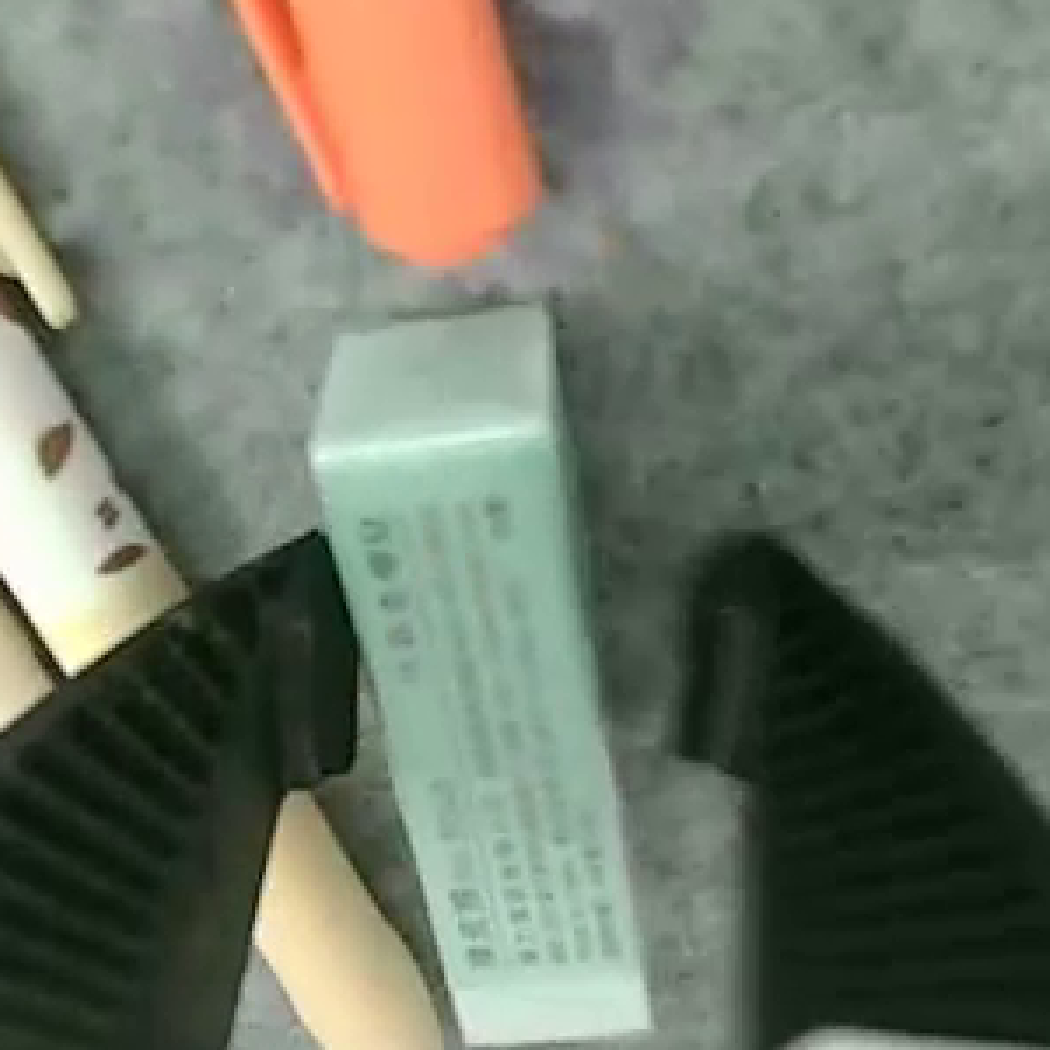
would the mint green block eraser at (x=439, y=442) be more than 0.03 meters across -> No.
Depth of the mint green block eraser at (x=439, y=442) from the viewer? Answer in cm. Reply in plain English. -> From the lens, the mint green block eraser at (x=439, y=442) is about 10.0 centimeters away.
